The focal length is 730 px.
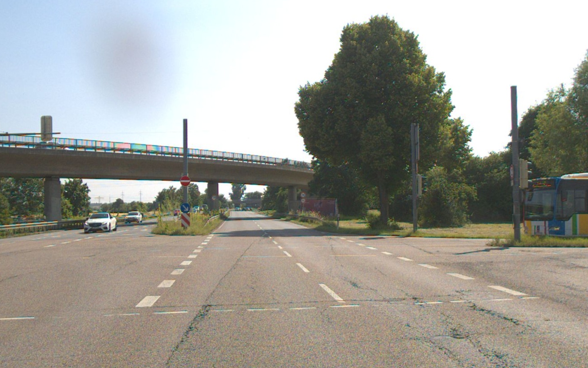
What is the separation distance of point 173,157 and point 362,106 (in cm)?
3317

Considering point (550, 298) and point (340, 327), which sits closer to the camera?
point (340, 327)

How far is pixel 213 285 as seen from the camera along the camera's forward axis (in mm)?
14493

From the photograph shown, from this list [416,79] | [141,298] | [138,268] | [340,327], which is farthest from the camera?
[416,79]

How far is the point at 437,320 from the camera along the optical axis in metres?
10.2

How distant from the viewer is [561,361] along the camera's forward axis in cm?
747

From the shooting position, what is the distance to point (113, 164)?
249 ft

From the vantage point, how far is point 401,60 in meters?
52.4

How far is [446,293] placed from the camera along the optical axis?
13.3m

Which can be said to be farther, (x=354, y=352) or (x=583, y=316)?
(x=583, y=316)

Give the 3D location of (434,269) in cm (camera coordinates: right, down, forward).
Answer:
(354, 206, 1842)

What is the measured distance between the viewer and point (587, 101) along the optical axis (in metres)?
46.5

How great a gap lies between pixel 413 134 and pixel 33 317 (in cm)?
3519

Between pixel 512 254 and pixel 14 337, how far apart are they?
19.3m

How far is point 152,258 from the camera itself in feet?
72.4

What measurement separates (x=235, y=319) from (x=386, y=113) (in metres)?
43.2

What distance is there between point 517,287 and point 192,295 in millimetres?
6352

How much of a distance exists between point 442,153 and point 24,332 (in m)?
43.8

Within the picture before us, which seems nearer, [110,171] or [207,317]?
[207,317]

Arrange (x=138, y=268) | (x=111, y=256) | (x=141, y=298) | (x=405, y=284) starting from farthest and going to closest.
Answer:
1. (x=111, y=256)
2. (x=138, y=268)
3. (x=405, y=284)
4. (x=141, y=298)

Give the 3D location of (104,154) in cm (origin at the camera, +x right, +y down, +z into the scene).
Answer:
(-1840, -277, 6994)

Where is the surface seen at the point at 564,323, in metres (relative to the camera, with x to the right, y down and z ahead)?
(3.67, 1.80, 9.99)

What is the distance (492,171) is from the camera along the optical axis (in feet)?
258
